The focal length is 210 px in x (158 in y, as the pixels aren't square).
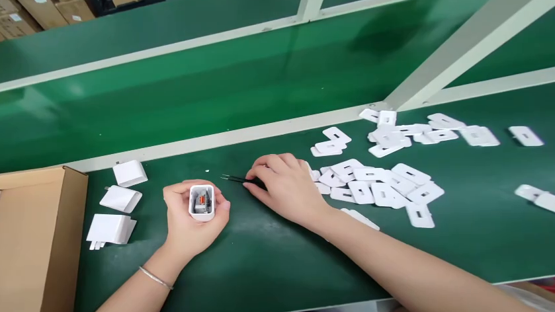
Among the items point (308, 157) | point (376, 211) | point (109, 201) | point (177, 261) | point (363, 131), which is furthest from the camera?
point (363, 131)

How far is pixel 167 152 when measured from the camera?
0.38 m

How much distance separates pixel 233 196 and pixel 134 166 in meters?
0.20

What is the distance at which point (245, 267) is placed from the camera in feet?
0.95

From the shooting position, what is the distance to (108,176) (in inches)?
12.52

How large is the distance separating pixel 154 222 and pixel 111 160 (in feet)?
0.61

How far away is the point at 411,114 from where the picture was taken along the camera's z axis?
503 millimetres

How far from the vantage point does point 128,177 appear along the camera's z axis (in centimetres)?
31.2

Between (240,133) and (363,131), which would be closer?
(240,133)

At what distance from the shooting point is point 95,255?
242 millimetres

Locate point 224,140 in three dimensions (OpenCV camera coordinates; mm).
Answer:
(-101, -41, 411)

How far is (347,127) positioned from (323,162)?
0.11m

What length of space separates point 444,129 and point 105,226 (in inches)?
23.68

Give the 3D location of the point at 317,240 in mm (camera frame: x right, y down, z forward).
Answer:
(57, 164, 330)

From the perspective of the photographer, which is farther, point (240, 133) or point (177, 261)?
point (240, 133)

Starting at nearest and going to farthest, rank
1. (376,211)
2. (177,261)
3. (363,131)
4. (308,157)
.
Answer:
(177,261)
(376,211)
(308,157)
(363,131)

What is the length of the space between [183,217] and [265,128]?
0.29m

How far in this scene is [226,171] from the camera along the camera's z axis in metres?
0.37

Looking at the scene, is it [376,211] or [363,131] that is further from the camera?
[363,131]

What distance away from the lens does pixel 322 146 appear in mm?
432

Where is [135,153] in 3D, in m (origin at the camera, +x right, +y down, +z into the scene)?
(-0.277, -0.012, 0.364)

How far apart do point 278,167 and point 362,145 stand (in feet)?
0.62

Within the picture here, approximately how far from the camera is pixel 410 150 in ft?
1.50
